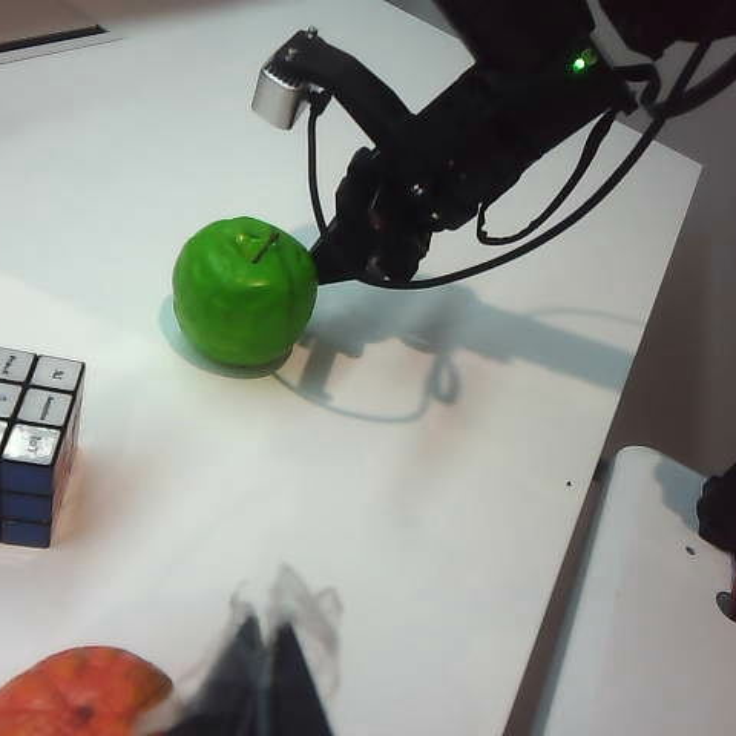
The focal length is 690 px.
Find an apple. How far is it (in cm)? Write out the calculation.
Pixel: (243, 292)
Endpoints: (208, 359), (274, 226)
Size in pixels = sqrt((274 - 208)**2 + (359 - 226)**2) = 148 px
True size ~ 8.2 cm
Distance = focal length * true size / size in pixels = 690 * 8.2 / 148 = 38.2 cm
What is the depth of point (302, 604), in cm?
31.1
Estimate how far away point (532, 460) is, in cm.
42.5
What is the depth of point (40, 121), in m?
0.52
